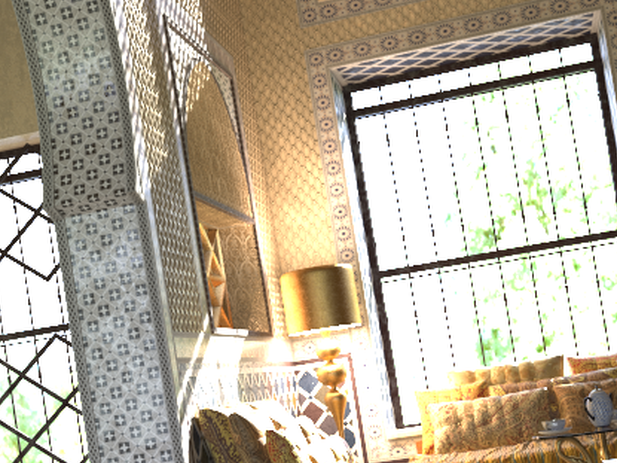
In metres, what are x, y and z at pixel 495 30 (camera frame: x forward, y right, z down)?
(14.08, 1.91, -2.05)

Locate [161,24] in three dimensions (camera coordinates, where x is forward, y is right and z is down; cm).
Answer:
(1090, -121, -168)

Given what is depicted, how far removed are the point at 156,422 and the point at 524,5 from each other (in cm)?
690

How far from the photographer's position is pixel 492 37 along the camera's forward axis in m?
14.3

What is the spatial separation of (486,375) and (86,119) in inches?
227

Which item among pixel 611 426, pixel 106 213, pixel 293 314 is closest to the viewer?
pixel 106 213

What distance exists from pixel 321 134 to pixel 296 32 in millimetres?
1147

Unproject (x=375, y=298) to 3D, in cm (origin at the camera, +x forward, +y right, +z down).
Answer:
(1495, 75, 76)

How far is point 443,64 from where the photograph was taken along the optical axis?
15.1 m

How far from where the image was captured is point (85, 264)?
9378 mm

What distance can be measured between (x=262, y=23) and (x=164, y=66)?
12.9 feet

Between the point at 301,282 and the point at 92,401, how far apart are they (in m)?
4.09

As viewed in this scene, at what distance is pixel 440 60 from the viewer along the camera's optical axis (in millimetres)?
14879

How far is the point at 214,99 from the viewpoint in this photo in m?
12.4

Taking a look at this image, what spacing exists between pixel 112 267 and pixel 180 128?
1938 millimetres

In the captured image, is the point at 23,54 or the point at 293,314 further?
the point at 23,54

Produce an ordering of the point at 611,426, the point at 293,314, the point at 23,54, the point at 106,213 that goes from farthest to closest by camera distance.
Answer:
the point at 23,54, the point at 293,314, the point at 611,426, the point at 106,213

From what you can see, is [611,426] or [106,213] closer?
[106,213]

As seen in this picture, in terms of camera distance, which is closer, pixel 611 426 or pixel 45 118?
pixel 45 118

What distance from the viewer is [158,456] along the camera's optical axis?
9156mm

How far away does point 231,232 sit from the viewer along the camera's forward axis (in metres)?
12.9

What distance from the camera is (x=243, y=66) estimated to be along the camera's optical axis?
46.5 ft

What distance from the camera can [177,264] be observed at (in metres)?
10.0
